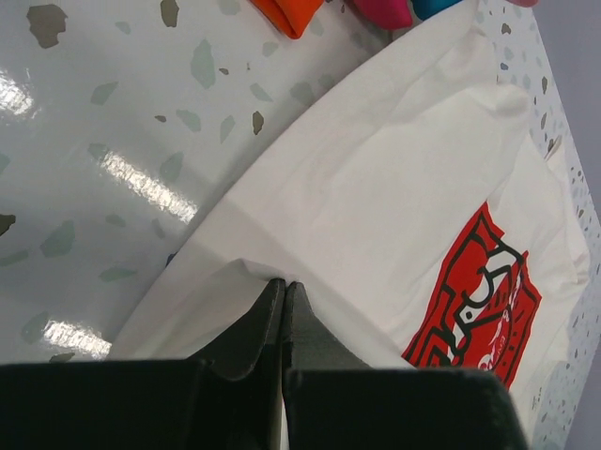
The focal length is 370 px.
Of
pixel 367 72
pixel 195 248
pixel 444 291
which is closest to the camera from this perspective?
pixel 195 248

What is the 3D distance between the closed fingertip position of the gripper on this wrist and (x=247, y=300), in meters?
0.066

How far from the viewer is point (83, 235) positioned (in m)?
0.158

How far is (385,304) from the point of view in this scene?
28.7cm

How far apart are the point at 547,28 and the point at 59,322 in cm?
51.8

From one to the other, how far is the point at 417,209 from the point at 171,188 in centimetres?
19.6

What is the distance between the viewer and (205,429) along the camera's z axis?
4.0 centimetres

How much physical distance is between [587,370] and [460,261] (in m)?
0.600

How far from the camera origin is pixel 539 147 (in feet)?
1.413

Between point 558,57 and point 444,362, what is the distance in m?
0.376

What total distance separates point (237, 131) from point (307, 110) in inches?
1.67

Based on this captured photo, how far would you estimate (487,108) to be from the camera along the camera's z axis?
0.332 m

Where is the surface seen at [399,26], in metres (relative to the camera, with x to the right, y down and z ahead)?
(0.055, -0.120, 0.216)

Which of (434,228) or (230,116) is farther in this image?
(434,228)

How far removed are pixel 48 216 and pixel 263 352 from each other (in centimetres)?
12.5

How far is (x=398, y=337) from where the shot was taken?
0.302 metres

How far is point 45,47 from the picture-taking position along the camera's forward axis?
142 mm

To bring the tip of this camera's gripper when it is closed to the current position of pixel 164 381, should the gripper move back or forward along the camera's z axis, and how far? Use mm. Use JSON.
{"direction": "back", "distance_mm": 116}

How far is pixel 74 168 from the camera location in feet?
0.502

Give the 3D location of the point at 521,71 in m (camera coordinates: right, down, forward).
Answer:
(0.225, -0.164, 0.379)

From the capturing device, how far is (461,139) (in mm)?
319

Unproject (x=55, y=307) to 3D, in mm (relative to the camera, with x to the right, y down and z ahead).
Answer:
(-108, 34, 156)

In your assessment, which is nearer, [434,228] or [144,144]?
[144,144]

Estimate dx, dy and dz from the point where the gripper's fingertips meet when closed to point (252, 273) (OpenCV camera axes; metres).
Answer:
(-0.023, 0.001, 0.061)

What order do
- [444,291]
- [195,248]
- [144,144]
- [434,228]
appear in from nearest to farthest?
[144,144], [195,248], [434,228], [444,291]

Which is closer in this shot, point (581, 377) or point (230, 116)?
point (230, 116)

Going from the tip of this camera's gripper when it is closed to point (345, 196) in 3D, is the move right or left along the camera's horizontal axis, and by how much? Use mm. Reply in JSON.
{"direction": "right", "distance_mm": 34}
